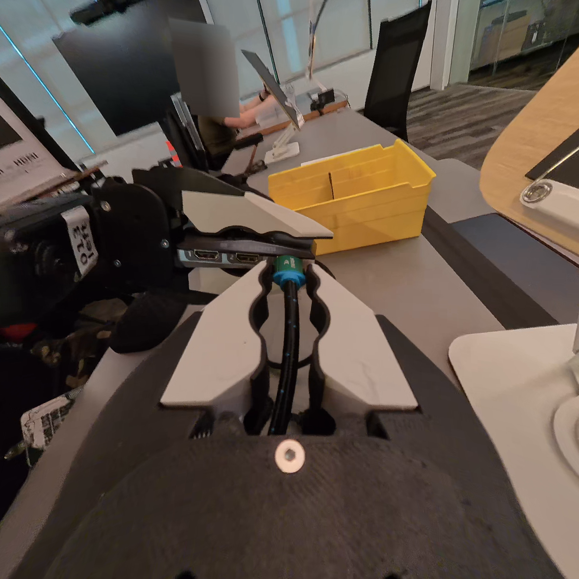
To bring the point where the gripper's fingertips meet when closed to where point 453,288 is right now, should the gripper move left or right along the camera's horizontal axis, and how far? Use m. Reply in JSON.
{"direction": "right", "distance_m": 0.214}

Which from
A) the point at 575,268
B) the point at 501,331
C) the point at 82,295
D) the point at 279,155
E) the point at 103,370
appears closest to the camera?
the point at 501,331

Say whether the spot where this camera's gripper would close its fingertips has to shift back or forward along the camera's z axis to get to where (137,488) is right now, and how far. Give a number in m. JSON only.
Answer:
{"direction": "back", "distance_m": 0.108}

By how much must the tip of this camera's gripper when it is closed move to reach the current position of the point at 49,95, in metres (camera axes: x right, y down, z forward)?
(-3.515, -2.837, 3.411)

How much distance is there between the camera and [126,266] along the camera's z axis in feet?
0.581

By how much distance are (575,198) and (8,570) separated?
1.697 ft

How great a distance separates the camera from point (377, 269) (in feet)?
1.253

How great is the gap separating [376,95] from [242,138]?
0.821 meters

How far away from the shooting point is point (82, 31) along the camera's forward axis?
105.09 inches

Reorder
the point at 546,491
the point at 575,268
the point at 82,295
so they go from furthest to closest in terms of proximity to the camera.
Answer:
the point at 82,295 > the point at 575,268 > the point at 546,491

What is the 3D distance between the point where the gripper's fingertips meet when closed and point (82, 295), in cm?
34.7

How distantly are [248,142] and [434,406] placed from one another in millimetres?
1768

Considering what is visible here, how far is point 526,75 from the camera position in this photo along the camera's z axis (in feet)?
10.018

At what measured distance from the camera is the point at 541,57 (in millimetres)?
3272

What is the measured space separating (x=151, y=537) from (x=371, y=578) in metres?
0.035

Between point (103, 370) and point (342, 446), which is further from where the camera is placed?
point (103, 370)

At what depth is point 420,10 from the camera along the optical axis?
1.018 metres

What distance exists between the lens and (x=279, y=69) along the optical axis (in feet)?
12.909

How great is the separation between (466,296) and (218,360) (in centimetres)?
33.3

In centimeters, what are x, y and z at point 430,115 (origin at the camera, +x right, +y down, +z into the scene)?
(175.5, -216.5, 303.0)

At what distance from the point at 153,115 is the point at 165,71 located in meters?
0.533

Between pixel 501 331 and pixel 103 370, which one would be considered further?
pixel 103 370

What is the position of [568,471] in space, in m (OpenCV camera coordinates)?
(0.199, 0.129, 0.173)

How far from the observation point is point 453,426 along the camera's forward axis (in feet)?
0.193

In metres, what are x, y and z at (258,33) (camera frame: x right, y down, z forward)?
(-0.469, -3.838, 3.648)

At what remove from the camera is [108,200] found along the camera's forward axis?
158 mm

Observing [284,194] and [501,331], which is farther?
[284,194]
